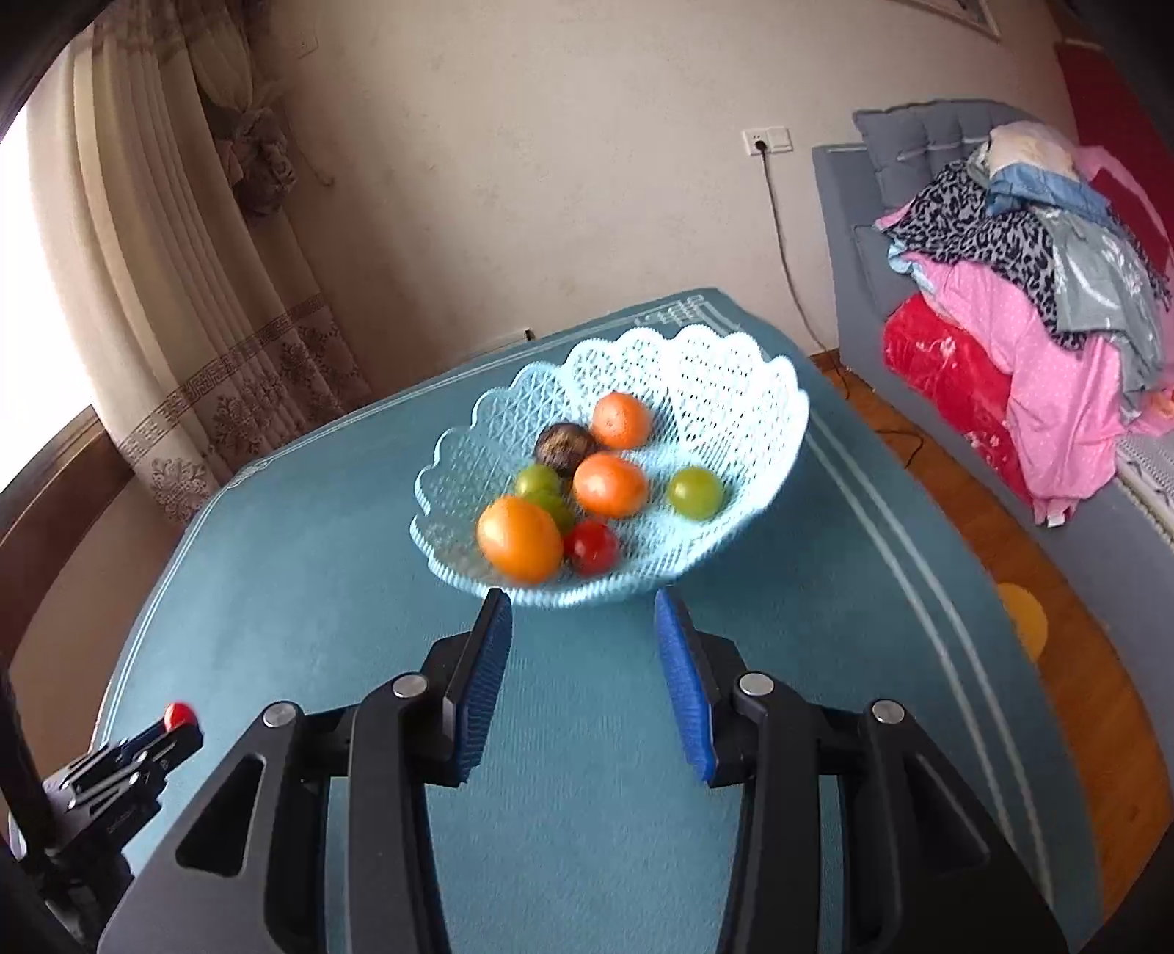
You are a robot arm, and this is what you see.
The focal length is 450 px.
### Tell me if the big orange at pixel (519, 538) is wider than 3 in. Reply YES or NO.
NO.

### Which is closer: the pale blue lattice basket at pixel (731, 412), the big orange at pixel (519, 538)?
big orange

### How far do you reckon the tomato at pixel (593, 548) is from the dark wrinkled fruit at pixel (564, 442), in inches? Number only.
3.5

